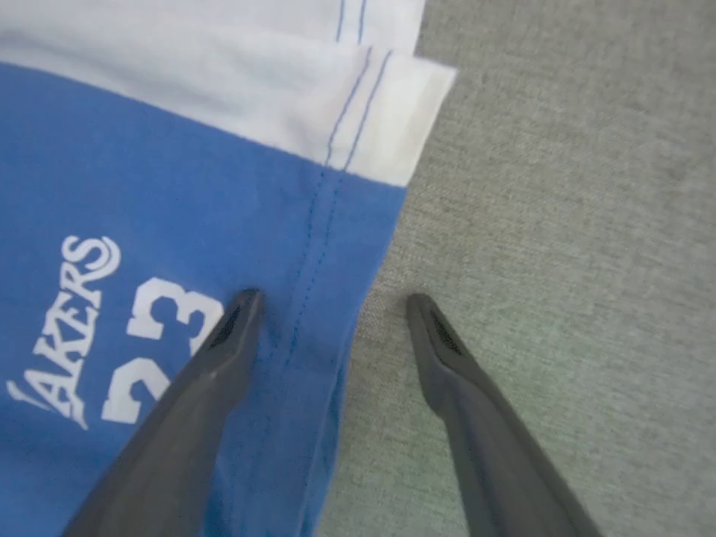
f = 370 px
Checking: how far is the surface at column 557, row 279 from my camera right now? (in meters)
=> Roughly 0.10 m.
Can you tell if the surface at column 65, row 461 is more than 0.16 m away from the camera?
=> no
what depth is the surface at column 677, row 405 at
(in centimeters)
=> I'd say 10 cm.
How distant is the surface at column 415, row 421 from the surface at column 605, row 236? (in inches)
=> Somewhere around 3 in.
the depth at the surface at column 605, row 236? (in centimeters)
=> The depth is 10 cm.
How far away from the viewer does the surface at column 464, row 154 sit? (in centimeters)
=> That's 10 cm.
